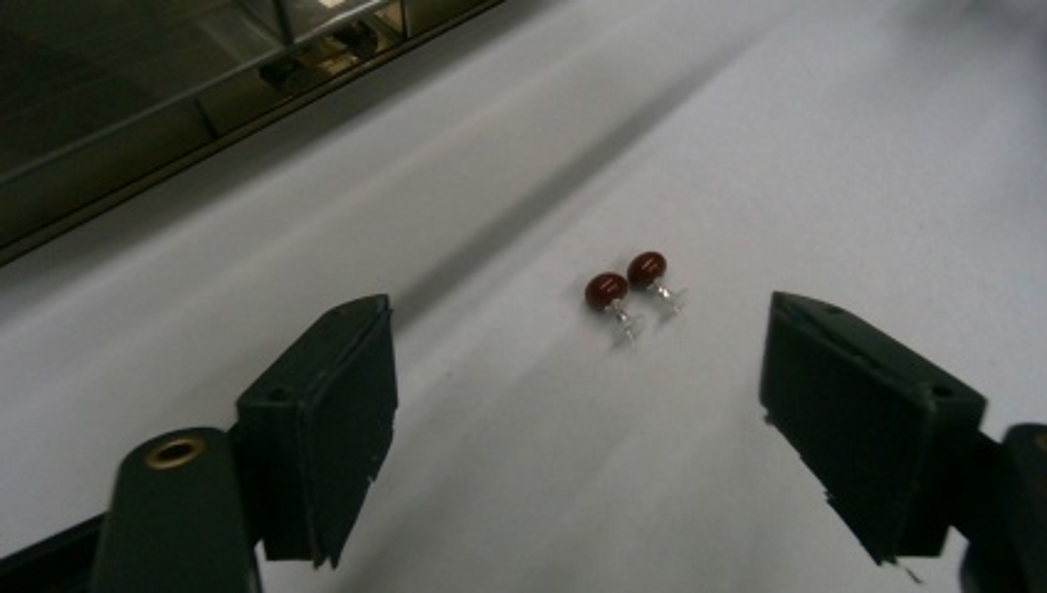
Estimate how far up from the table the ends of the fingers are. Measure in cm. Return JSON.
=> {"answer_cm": 2.5}
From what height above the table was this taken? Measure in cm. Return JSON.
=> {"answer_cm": 12.6}
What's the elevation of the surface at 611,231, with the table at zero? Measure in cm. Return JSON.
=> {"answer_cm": 0.0}
